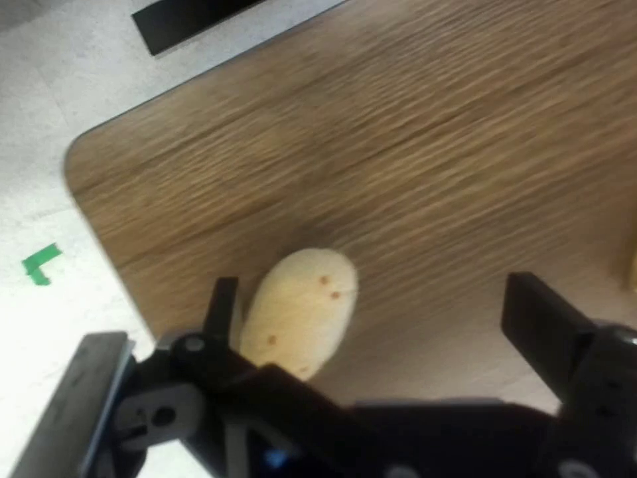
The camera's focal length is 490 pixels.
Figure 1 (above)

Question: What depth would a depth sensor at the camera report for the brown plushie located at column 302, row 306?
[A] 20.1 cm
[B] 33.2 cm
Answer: [A] 20.1 cm

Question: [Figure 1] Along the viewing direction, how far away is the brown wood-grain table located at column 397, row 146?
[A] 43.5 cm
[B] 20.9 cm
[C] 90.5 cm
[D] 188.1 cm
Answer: [B] 20.9 cm

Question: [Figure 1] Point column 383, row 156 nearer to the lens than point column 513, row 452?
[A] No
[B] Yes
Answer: [A] No

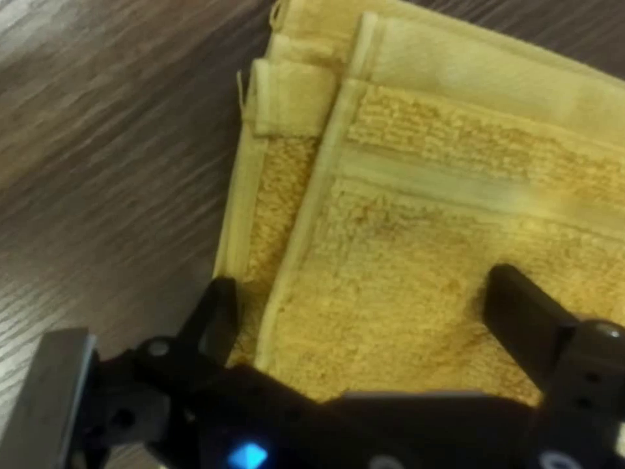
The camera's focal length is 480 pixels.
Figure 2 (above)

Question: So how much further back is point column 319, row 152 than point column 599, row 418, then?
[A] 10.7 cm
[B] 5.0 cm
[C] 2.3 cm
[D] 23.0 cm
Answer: [B] 5.0 cm

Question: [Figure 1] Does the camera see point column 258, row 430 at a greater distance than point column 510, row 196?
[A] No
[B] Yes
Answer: [A] No

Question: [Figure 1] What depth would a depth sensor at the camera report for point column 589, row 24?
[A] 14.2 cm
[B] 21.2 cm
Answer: [B] 21.2 cm

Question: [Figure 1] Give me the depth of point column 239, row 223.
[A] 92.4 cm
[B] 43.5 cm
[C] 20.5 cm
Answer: [C] 20.5 cm

